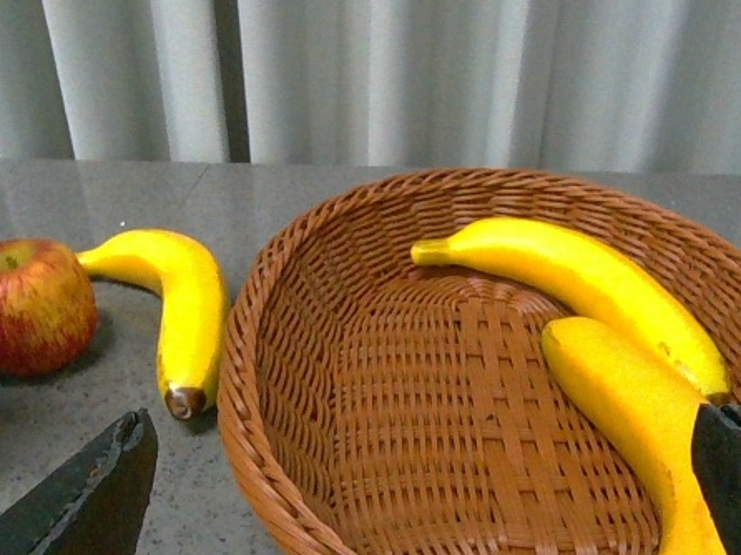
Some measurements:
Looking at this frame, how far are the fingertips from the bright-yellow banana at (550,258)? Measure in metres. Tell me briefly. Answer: It measures 0.308 m.
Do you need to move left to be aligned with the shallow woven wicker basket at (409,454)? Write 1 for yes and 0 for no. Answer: 0
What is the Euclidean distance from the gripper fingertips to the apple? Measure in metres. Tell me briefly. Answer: About 0.285 m.
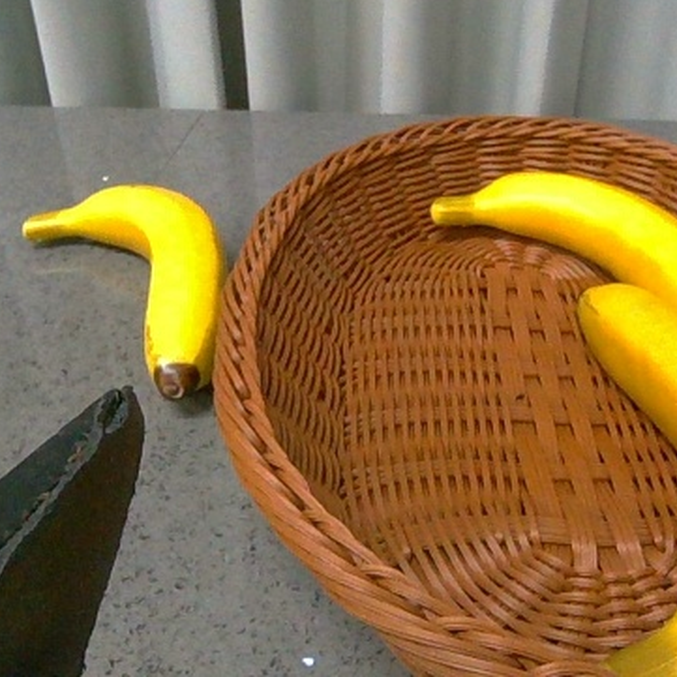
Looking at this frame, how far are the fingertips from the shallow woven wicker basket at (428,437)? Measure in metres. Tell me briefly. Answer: It measures 0.204 m.
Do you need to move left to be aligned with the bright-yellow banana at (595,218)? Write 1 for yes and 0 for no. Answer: 0
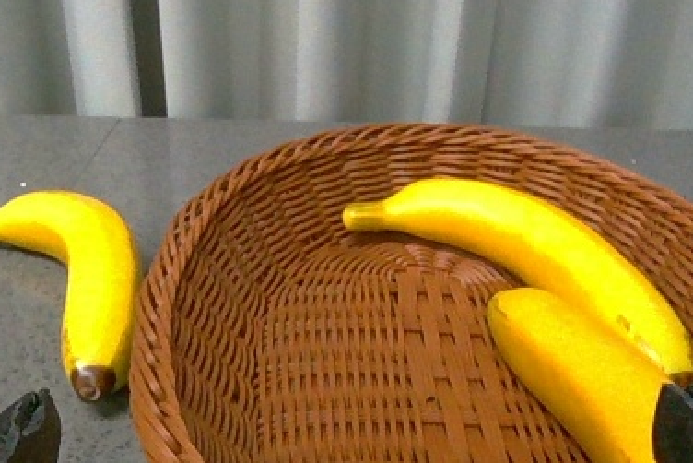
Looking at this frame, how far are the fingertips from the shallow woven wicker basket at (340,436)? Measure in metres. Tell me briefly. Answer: It measures 0.206 m.
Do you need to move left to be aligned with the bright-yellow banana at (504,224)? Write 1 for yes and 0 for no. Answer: 0
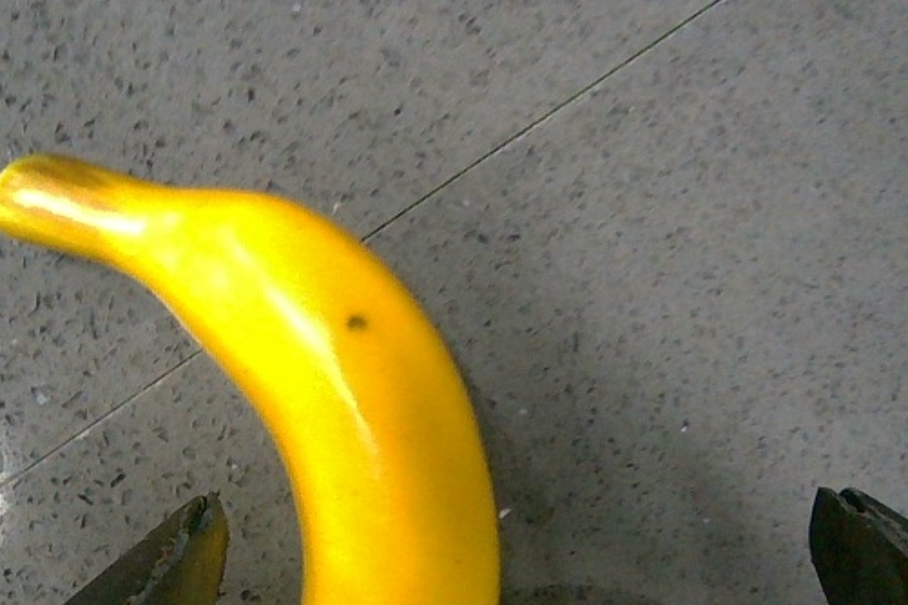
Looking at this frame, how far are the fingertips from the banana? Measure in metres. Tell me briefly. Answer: It measures 0.038 m.
